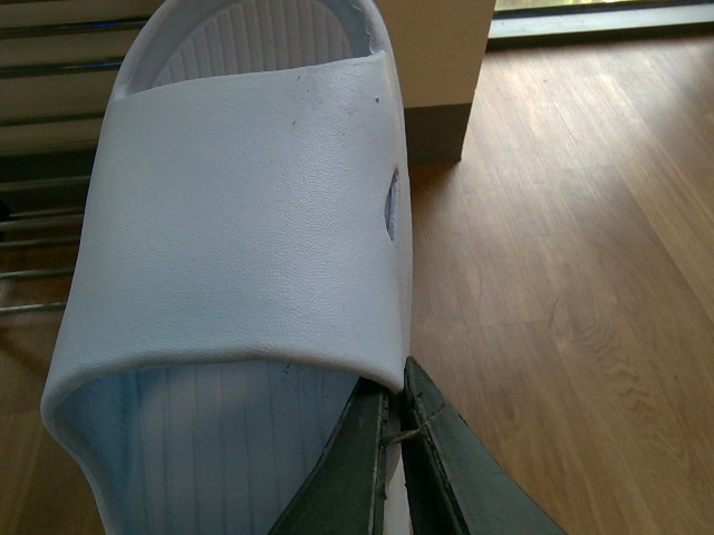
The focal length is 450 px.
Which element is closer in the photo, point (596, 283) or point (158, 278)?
point (158, 278)

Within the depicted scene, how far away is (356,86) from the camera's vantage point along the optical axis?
0.10 m

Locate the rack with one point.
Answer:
(45, 223)

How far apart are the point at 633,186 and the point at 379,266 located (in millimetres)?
759

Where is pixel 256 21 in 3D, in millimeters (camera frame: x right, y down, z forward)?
(-28, -70, 122)

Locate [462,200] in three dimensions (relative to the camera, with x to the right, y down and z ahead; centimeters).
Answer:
(16.2, -11.2, 68.4)

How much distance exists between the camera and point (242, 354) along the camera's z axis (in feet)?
0.25

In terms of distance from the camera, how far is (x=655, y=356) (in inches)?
21.48

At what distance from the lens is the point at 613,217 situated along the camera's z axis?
2.176 ft

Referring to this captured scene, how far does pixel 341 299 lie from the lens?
0.268 ft

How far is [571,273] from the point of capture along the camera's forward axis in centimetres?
61.2

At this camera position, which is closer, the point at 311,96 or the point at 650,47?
the point at 311,96

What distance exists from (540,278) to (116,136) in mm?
591

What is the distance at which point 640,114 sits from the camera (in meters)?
0.80

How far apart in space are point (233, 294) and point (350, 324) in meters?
0.02

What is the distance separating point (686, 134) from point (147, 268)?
94.6 cm

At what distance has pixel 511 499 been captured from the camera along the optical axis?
6.0 centimetres

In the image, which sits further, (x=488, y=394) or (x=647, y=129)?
(x=647, y=129)
